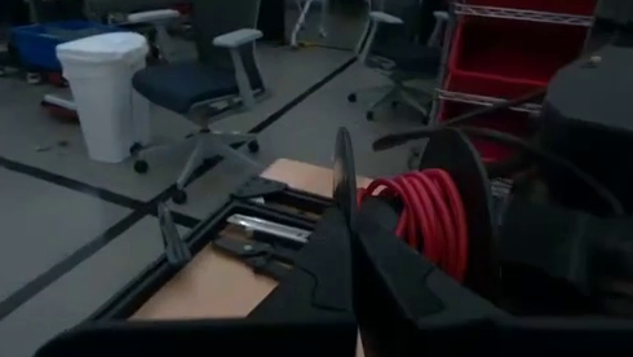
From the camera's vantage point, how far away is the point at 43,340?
1294mm

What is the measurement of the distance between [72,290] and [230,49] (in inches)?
42.15

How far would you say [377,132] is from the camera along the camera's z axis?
108.89 inches

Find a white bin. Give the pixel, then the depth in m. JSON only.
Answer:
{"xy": [109, 93], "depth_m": 2.032}

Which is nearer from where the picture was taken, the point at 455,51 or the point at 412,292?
the point at 412,292

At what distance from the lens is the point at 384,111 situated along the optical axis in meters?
3.08

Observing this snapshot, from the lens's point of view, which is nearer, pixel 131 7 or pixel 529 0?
pixel 529 0

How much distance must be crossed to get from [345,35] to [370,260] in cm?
494.4

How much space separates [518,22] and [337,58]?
9.749 feet

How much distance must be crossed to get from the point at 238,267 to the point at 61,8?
3.52 m

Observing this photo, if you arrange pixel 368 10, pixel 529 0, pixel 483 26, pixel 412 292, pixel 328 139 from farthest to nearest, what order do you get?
pixel 368 10
pixel 328 139
pixel 483 26
pixel 529 0
pixel 412 292

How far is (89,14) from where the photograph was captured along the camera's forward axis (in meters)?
2.86

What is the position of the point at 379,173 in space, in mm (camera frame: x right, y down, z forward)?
(340, -25, 2272)

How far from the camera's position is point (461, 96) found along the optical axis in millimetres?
1655

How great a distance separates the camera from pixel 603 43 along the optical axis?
326 mm

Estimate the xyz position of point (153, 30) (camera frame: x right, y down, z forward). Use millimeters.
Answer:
(-947, -857, 2381)

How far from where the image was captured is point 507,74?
5.261ft

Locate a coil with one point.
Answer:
[430, 216]

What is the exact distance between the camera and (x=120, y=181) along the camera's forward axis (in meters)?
2.09
